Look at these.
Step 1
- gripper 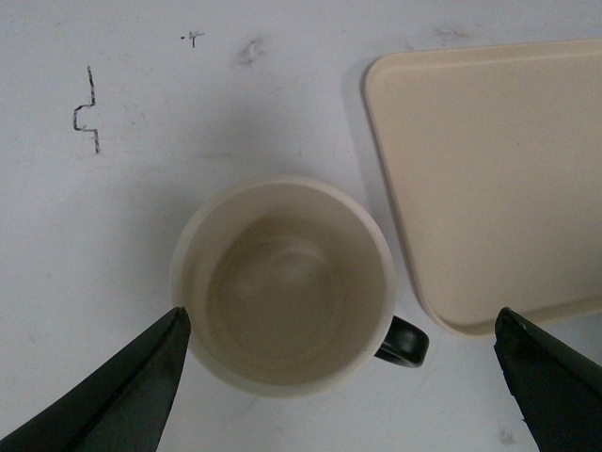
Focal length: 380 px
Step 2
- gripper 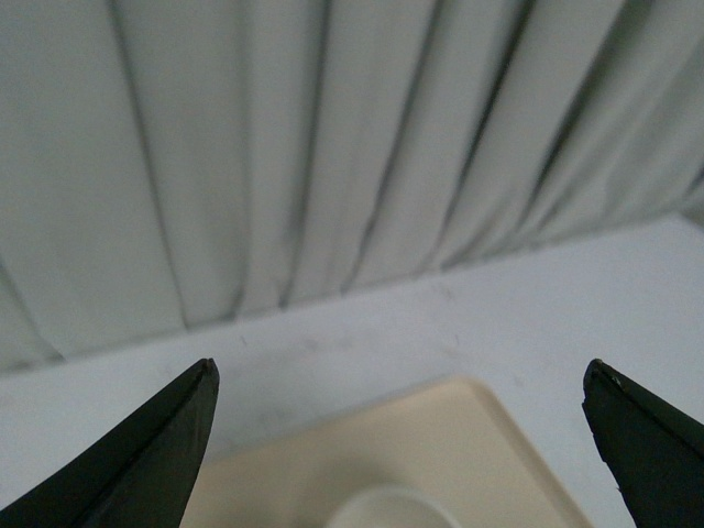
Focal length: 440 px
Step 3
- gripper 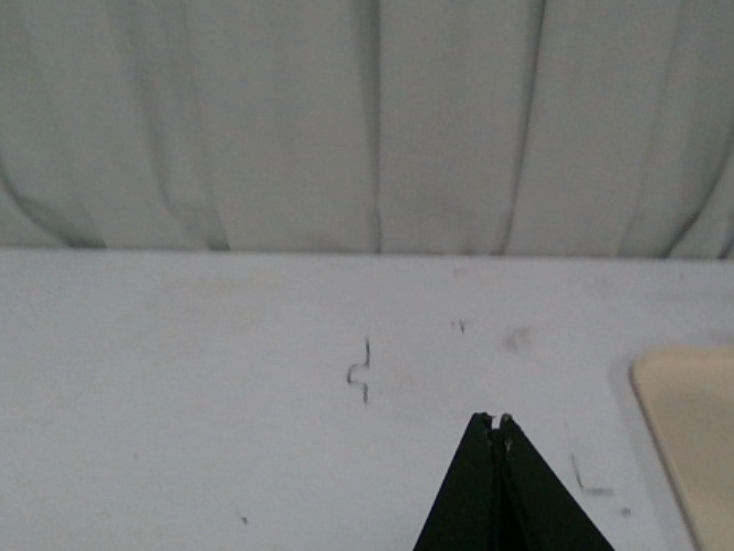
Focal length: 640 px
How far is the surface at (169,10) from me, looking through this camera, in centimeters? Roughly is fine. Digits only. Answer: 48
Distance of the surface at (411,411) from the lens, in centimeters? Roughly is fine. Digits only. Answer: 44
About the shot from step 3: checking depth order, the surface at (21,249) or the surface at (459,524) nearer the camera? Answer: surface at (459,524)
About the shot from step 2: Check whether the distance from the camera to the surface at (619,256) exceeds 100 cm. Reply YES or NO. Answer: NO
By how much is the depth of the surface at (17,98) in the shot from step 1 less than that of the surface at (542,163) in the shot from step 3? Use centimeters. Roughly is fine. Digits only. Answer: 27
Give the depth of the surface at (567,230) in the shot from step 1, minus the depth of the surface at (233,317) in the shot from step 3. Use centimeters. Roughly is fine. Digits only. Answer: -26
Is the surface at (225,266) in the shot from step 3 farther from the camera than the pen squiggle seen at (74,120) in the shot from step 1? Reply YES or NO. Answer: YES
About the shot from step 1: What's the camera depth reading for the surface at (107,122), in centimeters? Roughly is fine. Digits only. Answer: 26
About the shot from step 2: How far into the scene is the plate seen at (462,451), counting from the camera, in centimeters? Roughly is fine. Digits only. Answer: 39
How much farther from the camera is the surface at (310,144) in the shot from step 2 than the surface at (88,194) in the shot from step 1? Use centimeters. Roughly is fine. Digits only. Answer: 10
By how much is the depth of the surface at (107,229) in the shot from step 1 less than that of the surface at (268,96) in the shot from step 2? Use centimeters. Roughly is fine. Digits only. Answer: 6
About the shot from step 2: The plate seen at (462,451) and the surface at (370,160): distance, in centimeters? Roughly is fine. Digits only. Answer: 26
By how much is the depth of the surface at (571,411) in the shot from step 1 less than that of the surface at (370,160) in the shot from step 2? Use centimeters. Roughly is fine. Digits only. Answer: 28
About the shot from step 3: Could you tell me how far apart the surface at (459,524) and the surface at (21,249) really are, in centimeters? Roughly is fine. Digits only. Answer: 66
